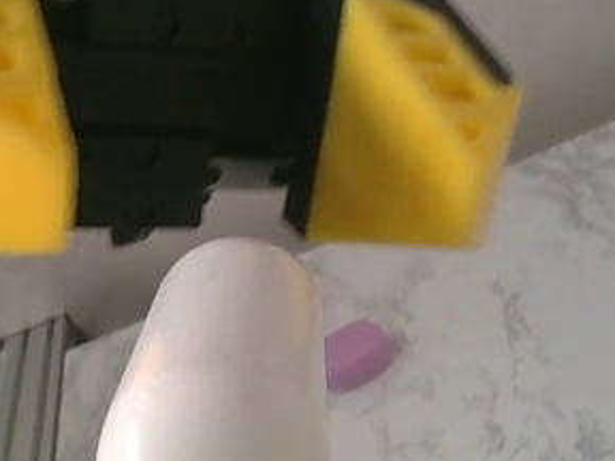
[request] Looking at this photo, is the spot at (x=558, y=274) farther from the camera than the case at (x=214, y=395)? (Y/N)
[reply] Y.
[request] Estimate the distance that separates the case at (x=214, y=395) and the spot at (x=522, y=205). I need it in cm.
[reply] 67.6 centimetres.
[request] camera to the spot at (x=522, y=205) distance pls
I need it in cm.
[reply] 72.2 centimetres.
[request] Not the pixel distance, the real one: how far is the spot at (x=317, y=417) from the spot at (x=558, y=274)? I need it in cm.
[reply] 59.2 centimetres.
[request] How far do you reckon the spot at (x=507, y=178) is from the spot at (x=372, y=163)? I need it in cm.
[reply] 61.3 centimetres.
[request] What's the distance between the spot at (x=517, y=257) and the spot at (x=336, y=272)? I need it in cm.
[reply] 15.2 centimetres.
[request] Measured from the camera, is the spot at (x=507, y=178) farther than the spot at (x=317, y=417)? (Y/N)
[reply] Y.
